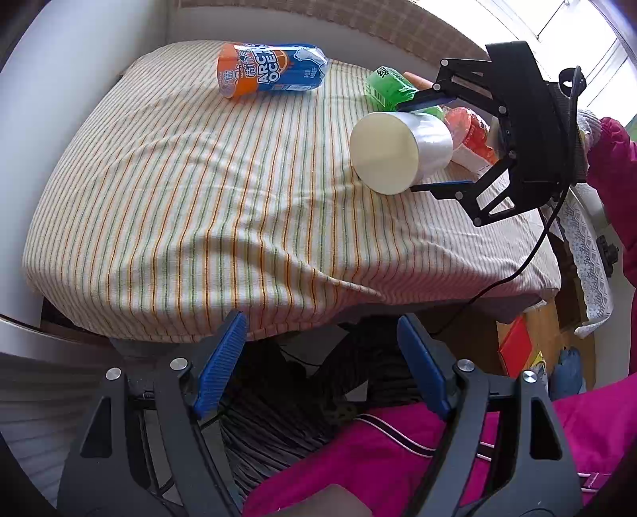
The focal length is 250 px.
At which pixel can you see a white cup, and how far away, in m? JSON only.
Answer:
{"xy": [402, 149], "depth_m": 0.173}

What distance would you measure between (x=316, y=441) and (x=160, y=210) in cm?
32.4

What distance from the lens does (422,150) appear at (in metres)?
0.168

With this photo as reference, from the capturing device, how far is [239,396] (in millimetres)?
273

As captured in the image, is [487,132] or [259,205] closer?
[259,205]

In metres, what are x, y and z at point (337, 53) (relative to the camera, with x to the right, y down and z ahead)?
(0.038, -0.441, 0.412)

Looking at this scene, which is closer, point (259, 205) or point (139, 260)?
point (139, 260)

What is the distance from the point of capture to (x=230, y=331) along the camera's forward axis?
0.302 feet

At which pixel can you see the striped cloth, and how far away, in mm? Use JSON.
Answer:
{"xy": [198, 191], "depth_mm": 163}

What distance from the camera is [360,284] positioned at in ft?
0.615

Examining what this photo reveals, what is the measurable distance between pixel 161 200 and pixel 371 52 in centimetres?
53.9

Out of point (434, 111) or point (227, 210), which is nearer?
point (227, 210)

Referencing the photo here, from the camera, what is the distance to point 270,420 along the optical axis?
0.261m

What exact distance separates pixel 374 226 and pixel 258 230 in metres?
0.094

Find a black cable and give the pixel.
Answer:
(529,259)

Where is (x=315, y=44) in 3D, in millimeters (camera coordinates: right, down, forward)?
(-10, -451, 391)

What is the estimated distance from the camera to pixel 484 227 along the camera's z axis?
268mm

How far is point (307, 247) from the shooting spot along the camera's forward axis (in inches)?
6.95

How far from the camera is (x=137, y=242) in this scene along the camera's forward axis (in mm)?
133

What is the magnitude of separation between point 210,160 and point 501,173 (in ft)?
0.773
